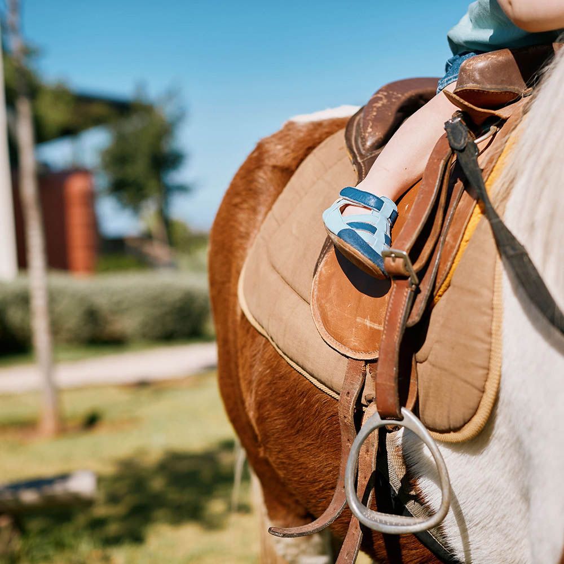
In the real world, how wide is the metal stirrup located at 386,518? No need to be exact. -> ~0.12 meters
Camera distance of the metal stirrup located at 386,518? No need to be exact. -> ~1.01 meters
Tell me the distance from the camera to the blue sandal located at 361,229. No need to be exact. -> ~1.03 meters
